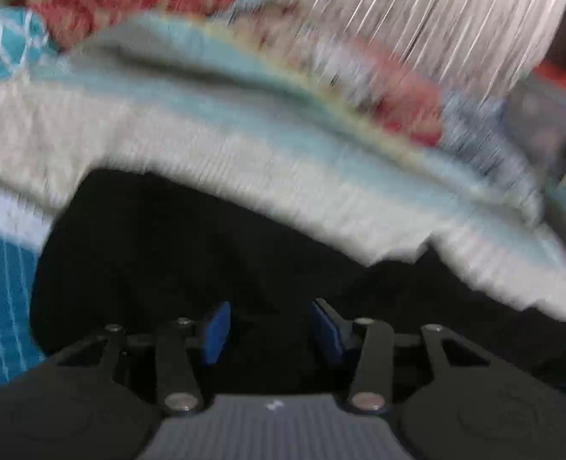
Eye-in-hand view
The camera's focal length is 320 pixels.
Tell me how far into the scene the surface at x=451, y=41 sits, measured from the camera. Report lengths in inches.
approx. 44.6 inches
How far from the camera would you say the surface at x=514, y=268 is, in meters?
approx. 0.453 meters
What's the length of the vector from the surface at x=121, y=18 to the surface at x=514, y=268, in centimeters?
approx. 94.6 centimeters
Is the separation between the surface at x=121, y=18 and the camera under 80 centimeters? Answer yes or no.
yes
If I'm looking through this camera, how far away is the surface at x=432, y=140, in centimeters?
approx. 73.6 centimeters
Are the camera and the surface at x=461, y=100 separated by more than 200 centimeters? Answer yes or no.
no
